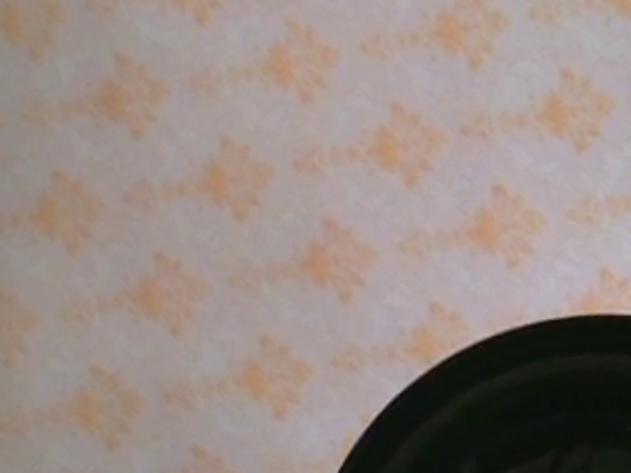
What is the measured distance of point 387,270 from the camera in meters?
0.635

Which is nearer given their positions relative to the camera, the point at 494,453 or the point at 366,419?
the point at 494,453

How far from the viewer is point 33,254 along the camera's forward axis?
2.164 ft

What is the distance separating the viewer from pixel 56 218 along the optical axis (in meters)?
0.661

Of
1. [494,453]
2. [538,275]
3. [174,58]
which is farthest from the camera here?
[174,58]

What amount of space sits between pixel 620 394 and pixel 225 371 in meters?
0.525

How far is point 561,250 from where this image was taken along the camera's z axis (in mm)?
623

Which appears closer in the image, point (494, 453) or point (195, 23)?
point (494, 453)

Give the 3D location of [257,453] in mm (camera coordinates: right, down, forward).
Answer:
(-41, 154, 629)

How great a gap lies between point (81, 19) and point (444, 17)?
10.14 inches

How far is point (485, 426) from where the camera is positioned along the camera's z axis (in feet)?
0.455

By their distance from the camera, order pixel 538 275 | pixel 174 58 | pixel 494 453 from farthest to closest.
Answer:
pixel 174 58 → pixel 538 275 → pixel 494 453

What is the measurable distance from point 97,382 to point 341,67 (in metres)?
0.283

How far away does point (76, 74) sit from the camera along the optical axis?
2.200 ft

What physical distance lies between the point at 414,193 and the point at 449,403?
0.509 m

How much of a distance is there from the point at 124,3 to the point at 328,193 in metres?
0.198

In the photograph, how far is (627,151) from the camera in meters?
0.625

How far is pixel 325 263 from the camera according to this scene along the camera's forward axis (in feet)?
2.098

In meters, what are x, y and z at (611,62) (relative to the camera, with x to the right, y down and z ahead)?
(0.206, -0.120, 0.633)

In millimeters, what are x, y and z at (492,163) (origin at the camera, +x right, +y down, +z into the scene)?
(125, -50, 635)

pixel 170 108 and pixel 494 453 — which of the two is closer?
pixel 494 453

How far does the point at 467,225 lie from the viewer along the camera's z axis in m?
0.632

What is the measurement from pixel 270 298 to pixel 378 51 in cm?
18.9
